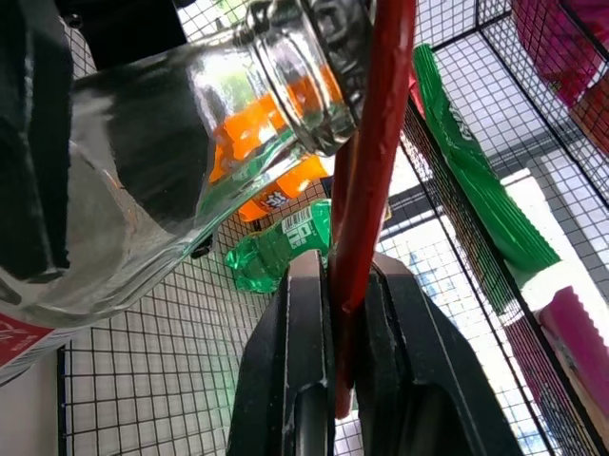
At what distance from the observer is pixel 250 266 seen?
0.336m

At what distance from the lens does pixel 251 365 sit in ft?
0.206

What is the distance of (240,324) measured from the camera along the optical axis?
323mm

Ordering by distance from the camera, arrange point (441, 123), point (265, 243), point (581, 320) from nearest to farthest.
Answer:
point (581, 320) → point (441, 123) → point (265, 243)

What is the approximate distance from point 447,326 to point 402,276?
1.4 centimetres

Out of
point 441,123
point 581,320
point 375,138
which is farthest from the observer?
point 441,123

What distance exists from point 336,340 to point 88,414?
0.506 feet

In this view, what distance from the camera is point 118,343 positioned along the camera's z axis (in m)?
0.200

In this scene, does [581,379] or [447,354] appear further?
[581,379]

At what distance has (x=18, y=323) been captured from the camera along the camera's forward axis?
75 mm

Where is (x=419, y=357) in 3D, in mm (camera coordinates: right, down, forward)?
(19, 21, 60)

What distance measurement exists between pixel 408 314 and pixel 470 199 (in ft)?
0.502

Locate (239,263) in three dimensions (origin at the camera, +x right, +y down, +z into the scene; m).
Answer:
(-0.056, 0.033, 0.341)

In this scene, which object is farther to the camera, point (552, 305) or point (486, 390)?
point (552, 305)

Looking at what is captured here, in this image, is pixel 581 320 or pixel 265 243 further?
pixel 265 243

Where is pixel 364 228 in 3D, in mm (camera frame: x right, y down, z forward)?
(10, 0, 60)

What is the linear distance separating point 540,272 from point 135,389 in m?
0.211

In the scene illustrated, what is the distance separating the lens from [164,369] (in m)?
0.222

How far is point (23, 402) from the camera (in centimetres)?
14.8

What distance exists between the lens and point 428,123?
21.9cm

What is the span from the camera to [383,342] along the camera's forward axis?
0.064 metres
